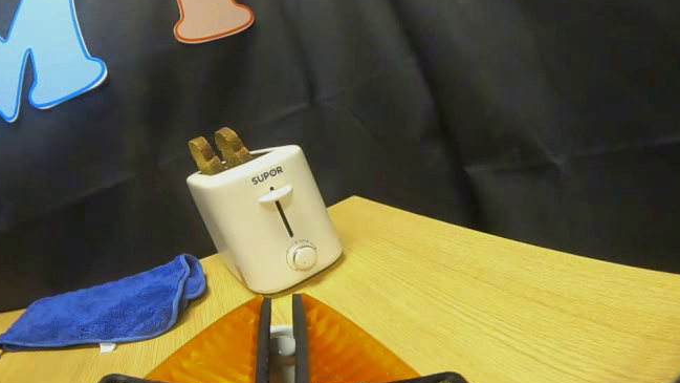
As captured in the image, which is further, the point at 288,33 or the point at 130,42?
the point at 288,33

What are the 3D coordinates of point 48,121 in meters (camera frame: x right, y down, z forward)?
(-0.509, -0.129, 0.414)

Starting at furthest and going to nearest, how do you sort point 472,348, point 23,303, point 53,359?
point 23,303 → point 53,359 → point 472,348

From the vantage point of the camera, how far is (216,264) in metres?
0.53

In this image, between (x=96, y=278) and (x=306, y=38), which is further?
(x=306, y=38)

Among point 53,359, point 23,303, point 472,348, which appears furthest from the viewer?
point 23,303

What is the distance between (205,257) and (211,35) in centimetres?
50.2

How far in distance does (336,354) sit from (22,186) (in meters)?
0.64

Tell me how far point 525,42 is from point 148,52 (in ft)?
2.11

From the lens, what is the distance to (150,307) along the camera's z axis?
346 mm

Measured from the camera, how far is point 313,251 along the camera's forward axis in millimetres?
370

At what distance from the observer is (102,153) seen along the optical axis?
18.82 inches

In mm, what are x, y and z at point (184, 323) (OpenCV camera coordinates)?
(-176, 189, 347)

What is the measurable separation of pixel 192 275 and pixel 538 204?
528 millimetres

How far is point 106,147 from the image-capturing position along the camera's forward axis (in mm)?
481

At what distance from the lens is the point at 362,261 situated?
1.304 ft

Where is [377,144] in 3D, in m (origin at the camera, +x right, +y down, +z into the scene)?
(0.077, -0.104, 0.660)

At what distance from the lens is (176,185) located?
1.831 ft

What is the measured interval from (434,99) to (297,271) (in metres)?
0.39

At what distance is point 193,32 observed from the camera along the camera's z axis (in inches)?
21.21

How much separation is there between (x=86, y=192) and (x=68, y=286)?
0.22 m

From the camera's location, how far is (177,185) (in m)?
0.56
